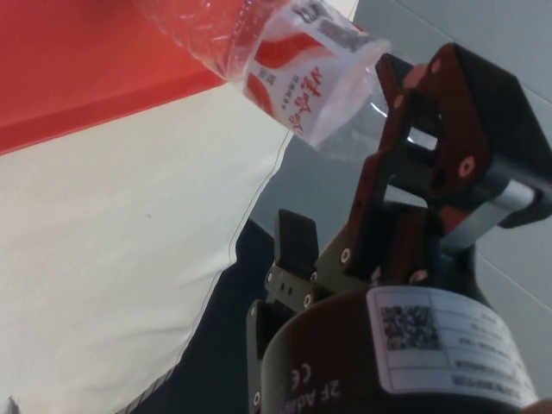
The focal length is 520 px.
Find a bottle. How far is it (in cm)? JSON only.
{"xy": [294, 55], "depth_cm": 26.4}
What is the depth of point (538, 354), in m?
1.464
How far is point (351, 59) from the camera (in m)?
0.257
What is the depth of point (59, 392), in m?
0.706
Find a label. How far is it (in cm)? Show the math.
Location: (309, 47)
Edges: (264, 111), (343, 17)
Apparent span = sqrt((343 - 264)^2 + (111 - 17)^2) = 123 px
Physical span: about 6.3 cm
Distance from the camera = focal length * physical span / apparent span = 520 * 6.3 / 123 = 26.6 cm
